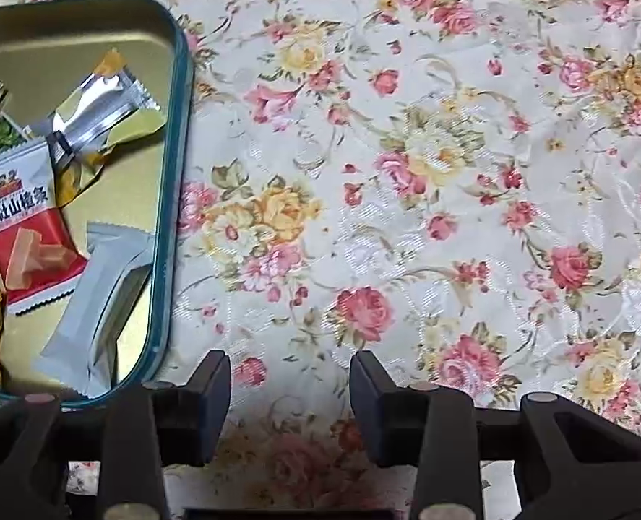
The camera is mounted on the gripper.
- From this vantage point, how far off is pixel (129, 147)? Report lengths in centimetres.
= 26.0
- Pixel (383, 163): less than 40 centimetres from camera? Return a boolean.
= True
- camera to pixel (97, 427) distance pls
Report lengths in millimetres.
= 85
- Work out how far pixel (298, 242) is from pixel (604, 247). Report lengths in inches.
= 6.2
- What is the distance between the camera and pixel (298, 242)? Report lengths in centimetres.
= 25.2
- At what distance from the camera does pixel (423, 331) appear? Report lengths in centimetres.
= 24.3
